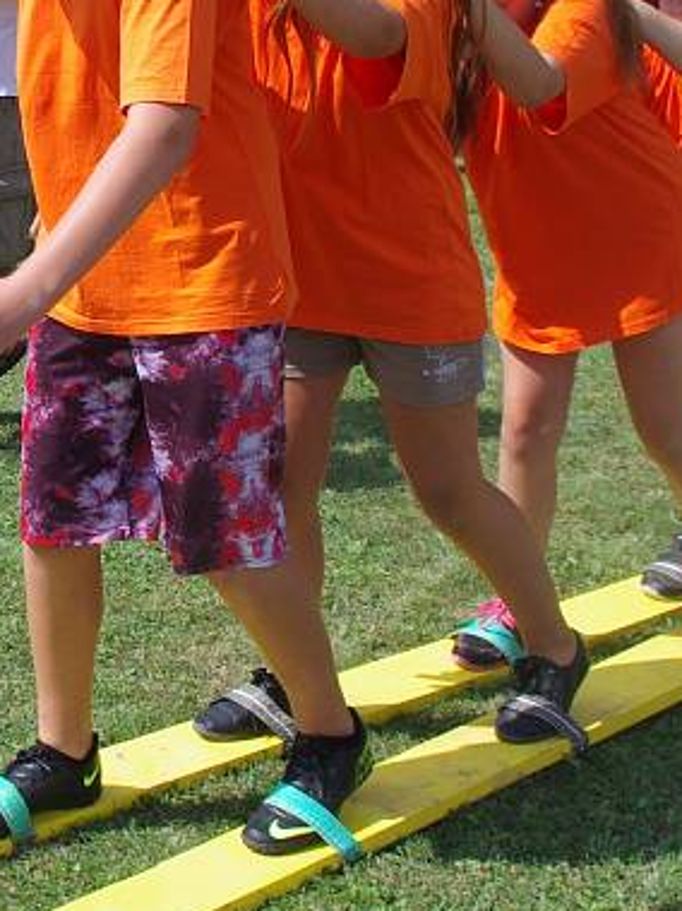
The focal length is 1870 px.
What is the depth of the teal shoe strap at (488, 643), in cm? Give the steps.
Opposite edges: (451, 649), (523, 649)
Physical size ≈ 16.0 cm
Size in the image = 523 - 451 = 72 px
Distance = focal length * physical size / size in the image = 1870 * 16.0 / 72 = 415.6 cm
